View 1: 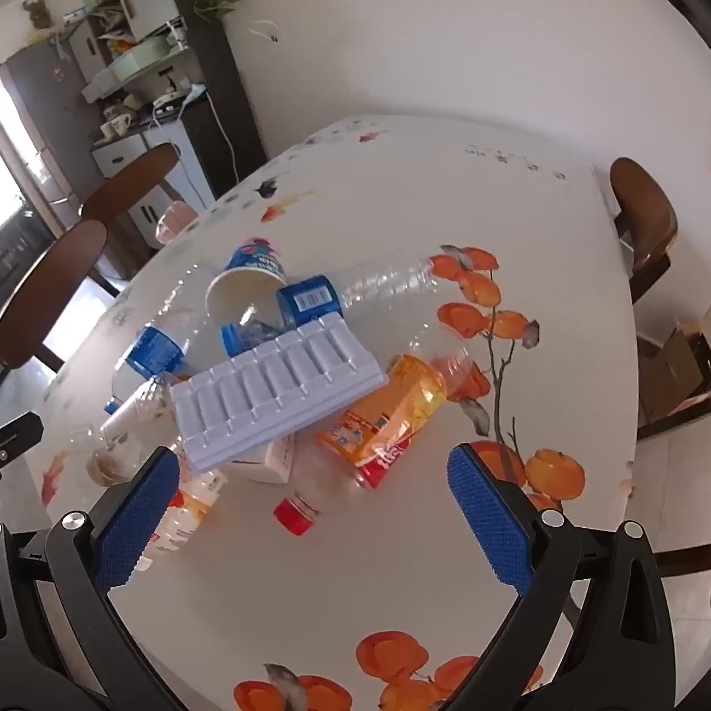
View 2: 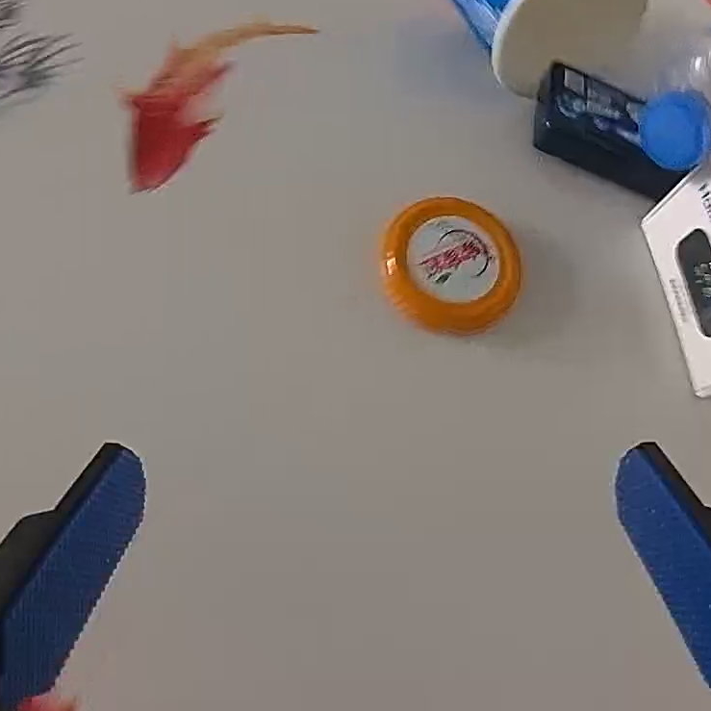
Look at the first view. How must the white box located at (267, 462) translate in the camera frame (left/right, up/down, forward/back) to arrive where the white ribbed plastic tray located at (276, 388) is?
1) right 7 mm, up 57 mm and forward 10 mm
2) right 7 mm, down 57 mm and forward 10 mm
1
